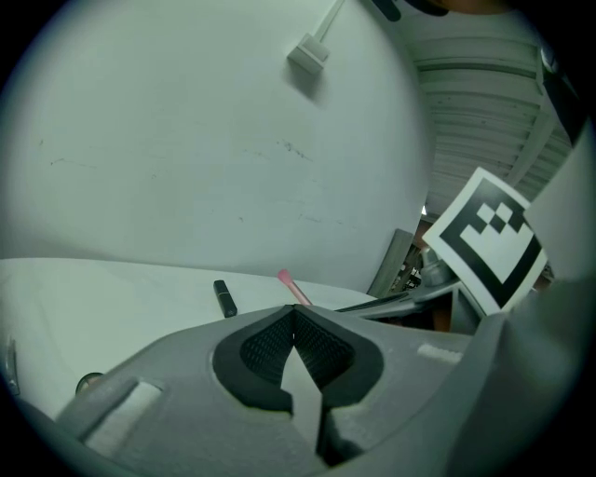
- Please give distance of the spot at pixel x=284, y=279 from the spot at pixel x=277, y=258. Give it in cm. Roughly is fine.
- Approx. 20 centimeters
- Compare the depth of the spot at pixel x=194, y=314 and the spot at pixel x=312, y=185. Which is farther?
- The spot at pixel x=312, y=185
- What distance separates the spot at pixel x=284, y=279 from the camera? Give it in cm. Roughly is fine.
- Approx. 19 centimeters
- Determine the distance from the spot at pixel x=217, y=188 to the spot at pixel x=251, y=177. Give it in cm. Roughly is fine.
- Approx. 7 centimeters
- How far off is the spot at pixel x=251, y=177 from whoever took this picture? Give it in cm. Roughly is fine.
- Approx. 28 centimeters
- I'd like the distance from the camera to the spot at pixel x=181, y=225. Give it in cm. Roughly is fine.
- Approx. 23 centimeters
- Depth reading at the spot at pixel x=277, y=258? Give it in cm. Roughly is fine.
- Approx. 39 centimeters
